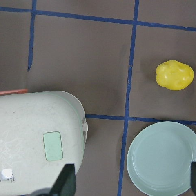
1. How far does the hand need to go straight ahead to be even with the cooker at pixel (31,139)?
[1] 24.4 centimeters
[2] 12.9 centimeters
[2] 12.9 centimeters
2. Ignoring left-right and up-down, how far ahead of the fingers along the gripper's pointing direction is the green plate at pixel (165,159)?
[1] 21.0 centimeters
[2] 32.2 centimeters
[2] 32.2 centimeters
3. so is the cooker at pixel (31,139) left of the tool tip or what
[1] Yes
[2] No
[1] Yes
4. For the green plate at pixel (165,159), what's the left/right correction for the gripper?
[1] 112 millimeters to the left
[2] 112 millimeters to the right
[2] 112 millimeters to the right
